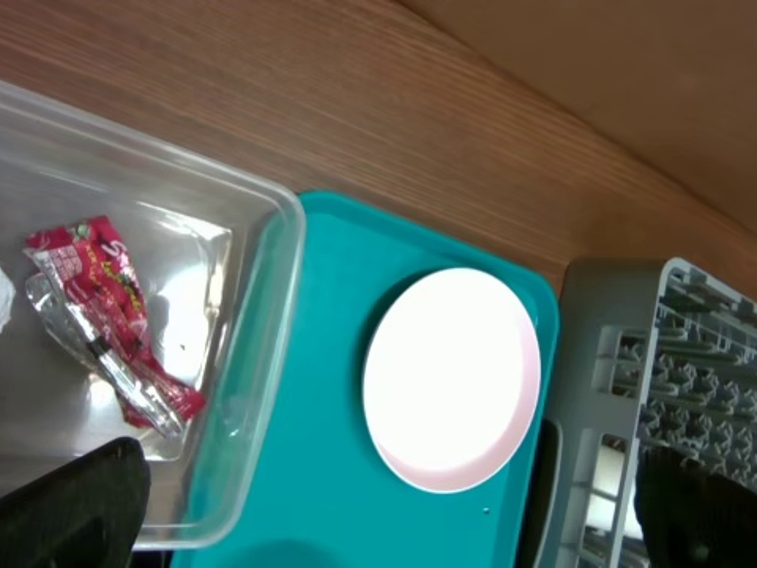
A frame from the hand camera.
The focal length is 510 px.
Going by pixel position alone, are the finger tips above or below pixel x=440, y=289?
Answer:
below
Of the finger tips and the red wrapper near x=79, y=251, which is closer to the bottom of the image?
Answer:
the finger tips
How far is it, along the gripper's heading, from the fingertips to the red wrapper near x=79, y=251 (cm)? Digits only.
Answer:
19.1
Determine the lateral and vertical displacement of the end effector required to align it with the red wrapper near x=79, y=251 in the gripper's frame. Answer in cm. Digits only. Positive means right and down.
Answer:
[-17.5, 3.6]
